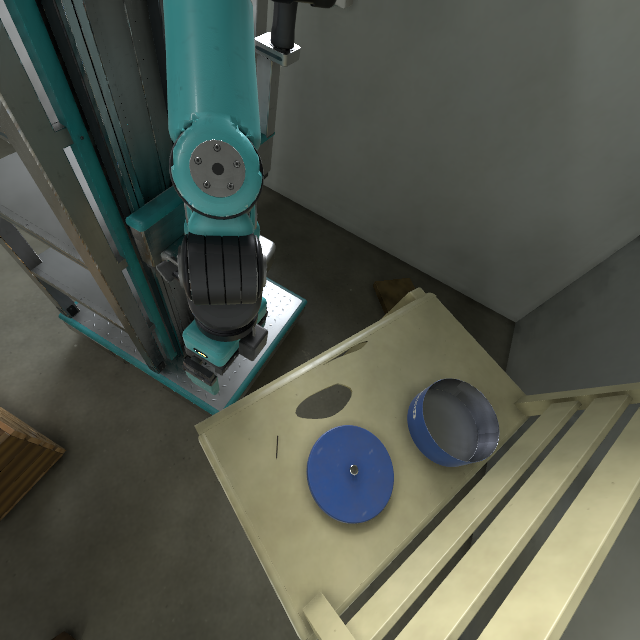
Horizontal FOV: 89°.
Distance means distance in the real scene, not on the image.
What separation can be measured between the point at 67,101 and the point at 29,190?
0.40 metres

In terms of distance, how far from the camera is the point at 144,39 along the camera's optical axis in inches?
18.00

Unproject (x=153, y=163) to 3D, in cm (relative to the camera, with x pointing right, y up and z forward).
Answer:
(-29.8, 28.0, 58.4)

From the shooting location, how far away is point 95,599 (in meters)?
0.86

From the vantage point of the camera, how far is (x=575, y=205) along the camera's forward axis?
1189mm

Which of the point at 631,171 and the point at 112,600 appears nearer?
the point at 112,600

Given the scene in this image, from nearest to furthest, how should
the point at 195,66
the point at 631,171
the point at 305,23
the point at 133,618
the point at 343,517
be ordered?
the point at 195,66
the point at 343,517
the point at 133,618
the point at 631,171
the point at 305,23

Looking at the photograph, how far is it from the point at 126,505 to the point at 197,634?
392 millimetres

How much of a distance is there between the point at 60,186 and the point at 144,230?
12.1 centimetres

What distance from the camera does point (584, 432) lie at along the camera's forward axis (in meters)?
0.65

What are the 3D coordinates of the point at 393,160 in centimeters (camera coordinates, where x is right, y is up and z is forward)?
(31.1, 67.6, 138.4)

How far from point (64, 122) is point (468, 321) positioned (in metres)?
1.63

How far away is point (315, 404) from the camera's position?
49.08 inches

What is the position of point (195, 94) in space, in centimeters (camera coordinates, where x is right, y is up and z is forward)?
(-9.3, 16.8, 24.4)

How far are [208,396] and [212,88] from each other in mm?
942

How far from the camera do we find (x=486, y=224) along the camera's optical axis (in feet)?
4.57

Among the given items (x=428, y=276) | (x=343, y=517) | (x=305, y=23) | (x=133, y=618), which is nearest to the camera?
(x=343, y=517)

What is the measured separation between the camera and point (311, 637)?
586mm

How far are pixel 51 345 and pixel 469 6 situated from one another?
172.8 centimetres

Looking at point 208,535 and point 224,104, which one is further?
point 208,535

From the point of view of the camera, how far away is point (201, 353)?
361 millimetres

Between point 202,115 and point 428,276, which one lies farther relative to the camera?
point 428,276

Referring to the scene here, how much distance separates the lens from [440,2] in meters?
0.98
